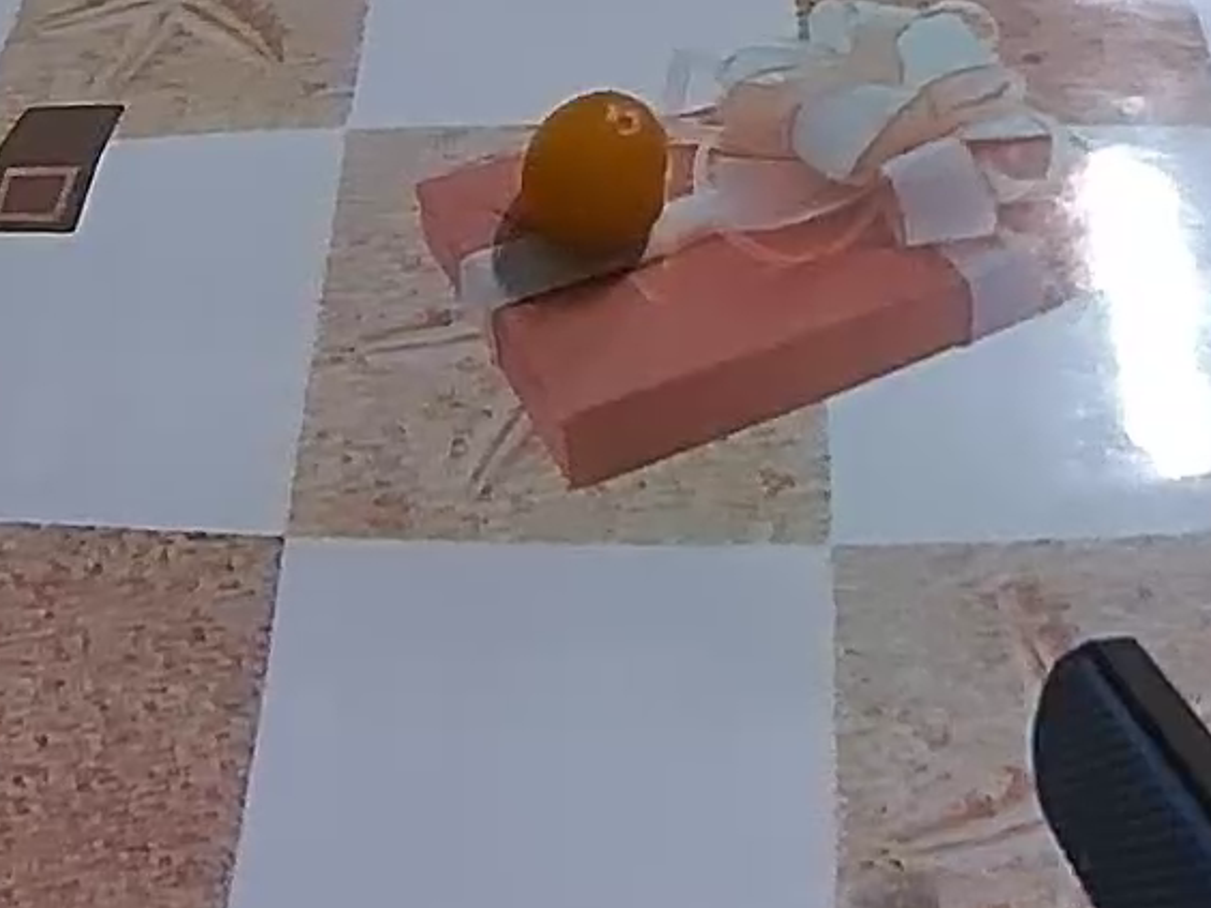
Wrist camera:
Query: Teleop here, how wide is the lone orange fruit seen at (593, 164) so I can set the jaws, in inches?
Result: That'd be about 0.7 inches.
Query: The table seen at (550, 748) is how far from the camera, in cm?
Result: Approximately 14.2 centimeters.
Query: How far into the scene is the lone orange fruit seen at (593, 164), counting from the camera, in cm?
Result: It's 16.6 centimeters away.
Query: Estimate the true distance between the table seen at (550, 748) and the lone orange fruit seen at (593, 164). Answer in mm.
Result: Straight line: 72 millimeters.
